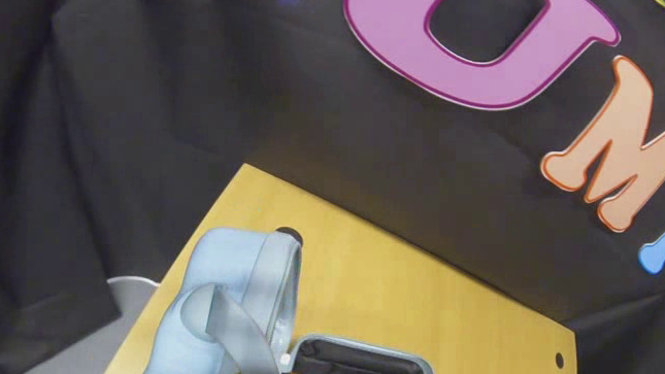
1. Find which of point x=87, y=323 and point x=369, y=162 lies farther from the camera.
Point x=87, y=323.
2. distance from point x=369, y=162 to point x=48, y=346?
Around 104.9 centimeters.
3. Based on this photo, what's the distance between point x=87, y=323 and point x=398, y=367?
Around 91.0 centimeters.
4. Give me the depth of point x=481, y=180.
Around 49.9 centimeters.
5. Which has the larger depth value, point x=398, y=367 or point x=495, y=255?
Point x=495, y=255.
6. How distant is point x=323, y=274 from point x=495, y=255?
Around 36.2 centimeters.
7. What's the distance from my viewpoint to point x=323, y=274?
Around 52.0 centimeters.
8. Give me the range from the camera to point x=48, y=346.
Around 58.9 centimeters.
